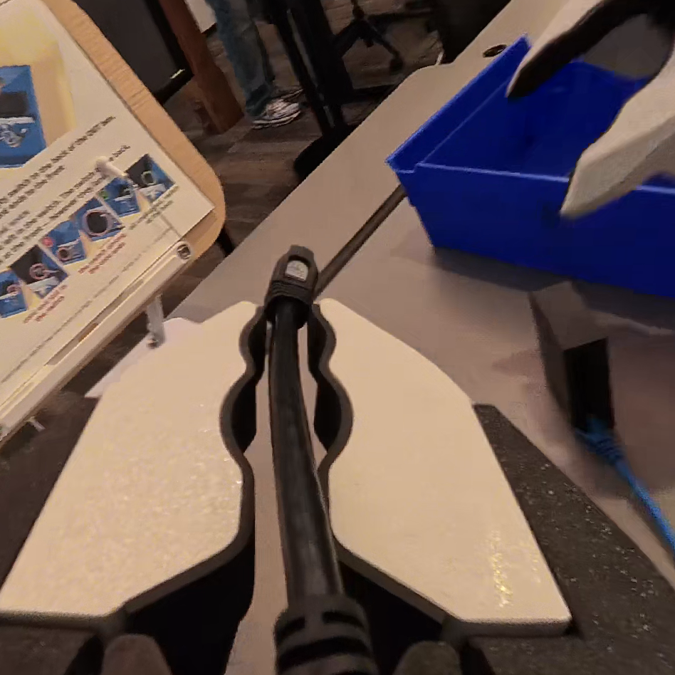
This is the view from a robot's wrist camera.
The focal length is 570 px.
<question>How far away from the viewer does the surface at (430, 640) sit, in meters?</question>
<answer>0.065 m</answer>
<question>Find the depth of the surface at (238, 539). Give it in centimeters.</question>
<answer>7.1 cm</answer>
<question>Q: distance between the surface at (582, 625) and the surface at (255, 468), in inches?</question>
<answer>15.8 in</answer>
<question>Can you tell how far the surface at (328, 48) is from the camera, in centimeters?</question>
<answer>264.1 cm</answer>
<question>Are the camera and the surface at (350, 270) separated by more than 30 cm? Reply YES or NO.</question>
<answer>YES</answer>
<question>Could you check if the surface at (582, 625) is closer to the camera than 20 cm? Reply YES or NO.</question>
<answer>YES</answer>
